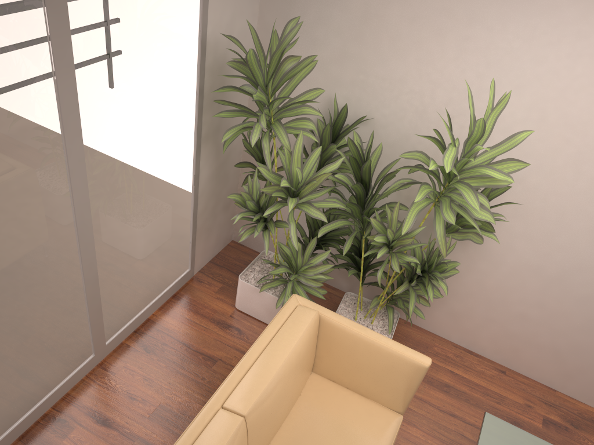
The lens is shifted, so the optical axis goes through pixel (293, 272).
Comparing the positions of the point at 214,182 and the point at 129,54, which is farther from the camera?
the point at 214,182

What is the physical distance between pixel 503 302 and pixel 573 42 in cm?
172

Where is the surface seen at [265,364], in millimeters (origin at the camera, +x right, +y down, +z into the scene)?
(-137, 454, 2509)

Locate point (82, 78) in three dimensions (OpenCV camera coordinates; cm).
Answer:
(-91, -83, 220)

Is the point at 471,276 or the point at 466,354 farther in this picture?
the point at 466,354

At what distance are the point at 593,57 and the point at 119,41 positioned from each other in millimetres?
2339

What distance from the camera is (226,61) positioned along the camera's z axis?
319cm

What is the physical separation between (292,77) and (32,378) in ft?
6.99

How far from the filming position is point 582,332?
3.48 metres

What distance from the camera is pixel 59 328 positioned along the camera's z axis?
2.79m

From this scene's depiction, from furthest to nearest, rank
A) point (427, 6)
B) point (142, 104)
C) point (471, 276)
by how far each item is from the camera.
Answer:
point (471, 276)
point (427, 6)
point (142, 104)

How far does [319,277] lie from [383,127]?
1.06m

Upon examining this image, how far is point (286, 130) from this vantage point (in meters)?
2.91

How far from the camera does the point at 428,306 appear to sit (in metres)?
3.69

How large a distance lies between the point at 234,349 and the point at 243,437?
1.34 meters

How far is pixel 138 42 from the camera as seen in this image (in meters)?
2.41

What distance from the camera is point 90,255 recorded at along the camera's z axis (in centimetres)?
275

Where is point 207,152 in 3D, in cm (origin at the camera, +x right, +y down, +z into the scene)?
(-58, -81, 346)

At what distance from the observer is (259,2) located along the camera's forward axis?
325cm

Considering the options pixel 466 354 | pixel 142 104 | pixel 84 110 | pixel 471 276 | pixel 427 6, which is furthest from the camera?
pixel 466 354

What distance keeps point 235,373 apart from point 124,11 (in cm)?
172

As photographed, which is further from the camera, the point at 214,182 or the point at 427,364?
the point at 214,182

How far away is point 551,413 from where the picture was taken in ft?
12.0
